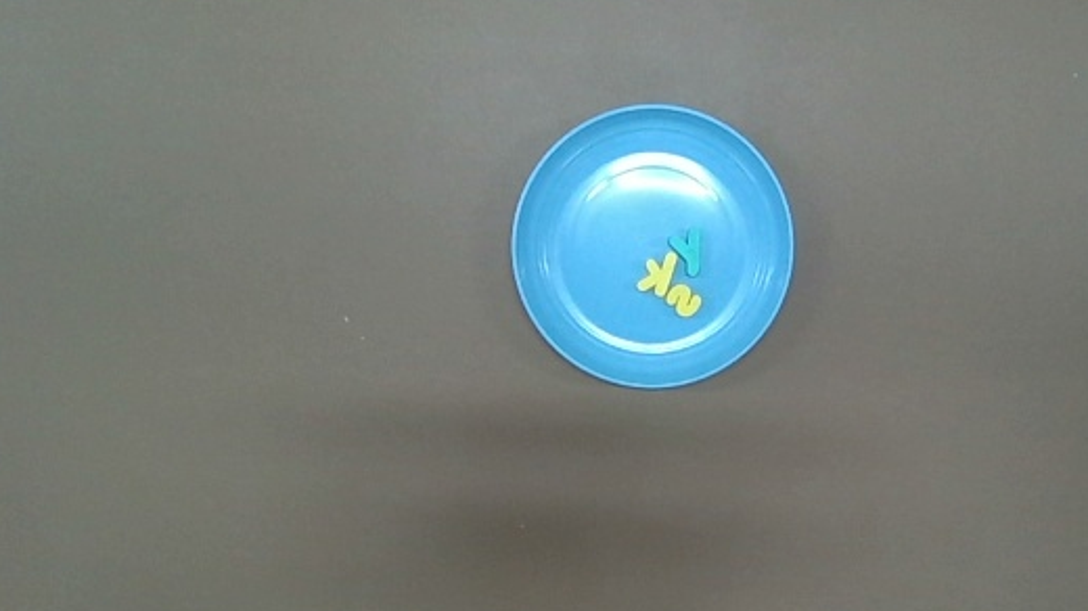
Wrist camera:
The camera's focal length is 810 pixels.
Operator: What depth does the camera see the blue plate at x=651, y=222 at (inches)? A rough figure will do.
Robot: Roughly 23 inches.
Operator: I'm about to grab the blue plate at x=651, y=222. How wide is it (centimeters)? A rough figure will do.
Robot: Roughly 20 centimeters.
